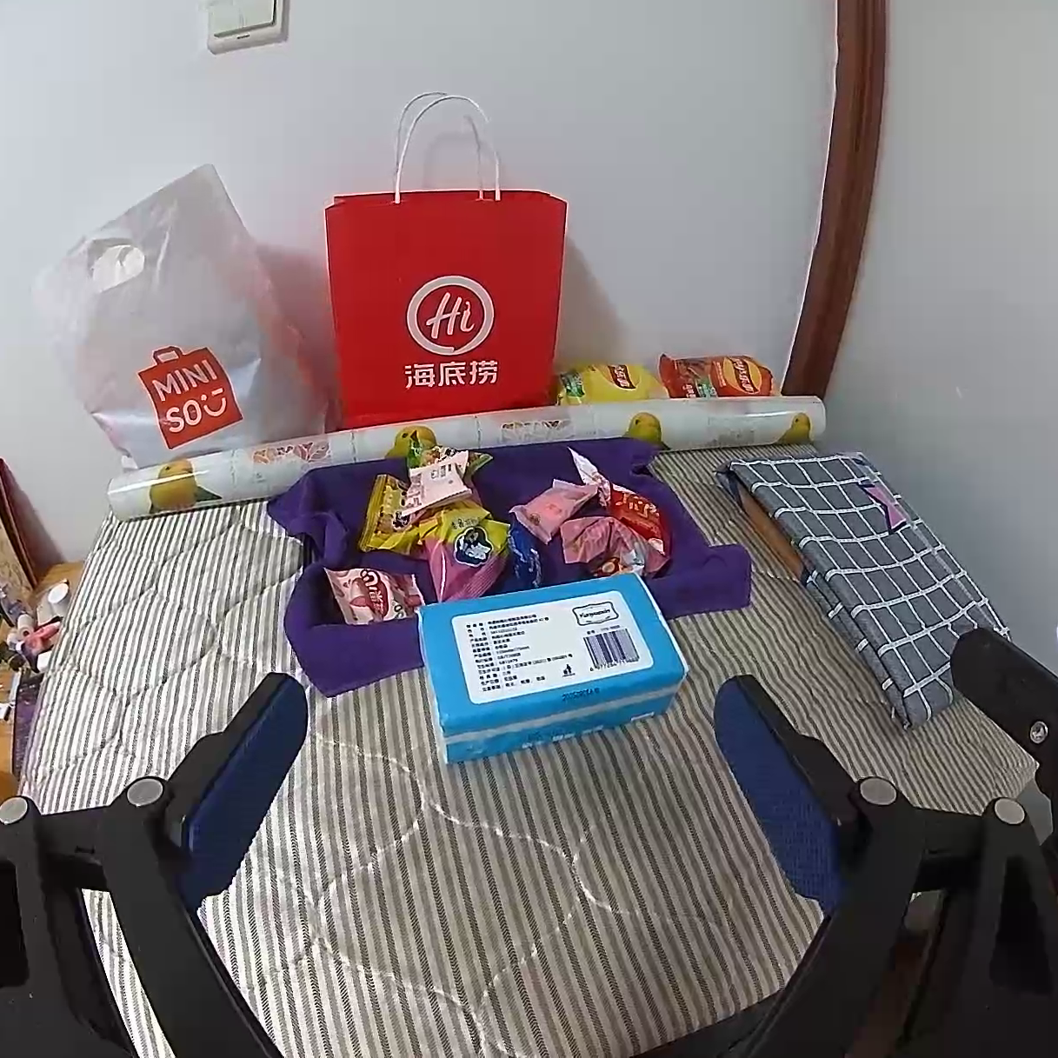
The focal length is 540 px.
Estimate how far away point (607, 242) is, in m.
0.599
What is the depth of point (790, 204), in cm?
60.0
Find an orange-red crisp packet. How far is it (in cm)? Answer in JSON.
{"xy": [715, 376], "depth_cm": 67.8}
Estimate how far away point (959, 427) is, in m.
0.515
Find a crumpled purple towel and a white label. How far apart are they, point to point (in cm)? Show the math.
Crumpled purple towel: at (703, 575), depth ≈ 41.1 cm
White label: at (551, 662), depth ≈ 31.3 cm
Gap across the image ≈ 13.8 cm
Depth gap = 41.1 - 31.3 = 9.8 cm
Total distance = sqrt(gap across the image^2 + depth gap^2) = sqrt(13.8^2 + 9.8^2) = 16.9 cm
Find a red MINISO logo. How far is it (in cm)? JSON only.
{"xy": [189, 399], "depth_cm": 44.5}
